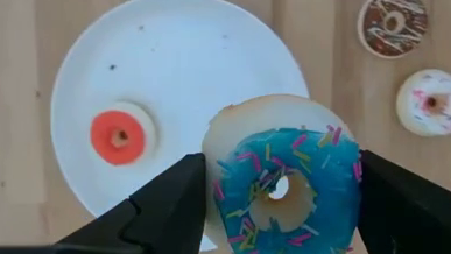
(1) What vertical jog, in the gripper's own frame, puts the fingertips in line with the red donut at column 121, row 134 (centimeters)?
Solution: 6.9 down
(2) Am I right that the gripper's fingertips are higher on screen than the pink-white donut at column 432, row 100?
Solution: no
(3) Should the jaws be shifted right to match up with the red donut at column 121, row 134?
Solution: no
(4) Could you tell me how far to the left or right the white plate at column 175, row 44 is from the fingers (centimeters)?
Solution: 6.0 to the left
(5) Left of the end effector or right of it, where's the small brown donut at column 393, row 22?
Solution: right
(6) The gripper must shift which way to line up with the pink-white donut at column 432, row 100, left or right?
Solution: right
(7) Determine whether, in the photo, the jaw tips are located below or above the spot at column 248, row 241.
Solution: above
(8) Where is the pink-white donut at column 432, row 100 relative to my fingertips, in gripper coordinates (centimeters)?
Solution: 12.8 to the right, then 4.1 down, then 15.6 forward
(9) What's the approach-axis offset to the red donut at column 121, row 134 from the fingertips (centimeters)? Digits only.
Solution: 15.9
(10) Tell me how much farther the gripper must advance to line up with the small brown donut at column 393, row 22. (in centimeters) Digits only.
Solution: 16.9
